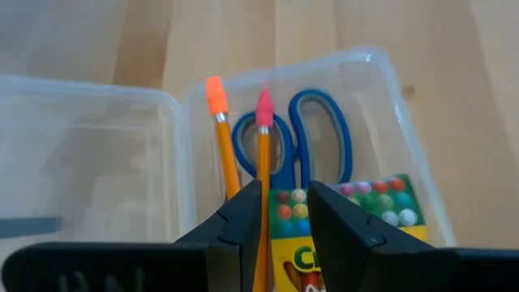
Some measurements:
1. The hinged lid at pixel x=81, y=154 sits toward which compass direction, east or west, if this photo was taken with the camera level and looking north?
west
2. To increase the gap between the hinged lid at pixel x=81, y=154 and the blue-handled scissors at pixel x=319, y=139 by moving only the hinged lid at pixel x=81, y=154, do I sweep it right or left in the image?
left
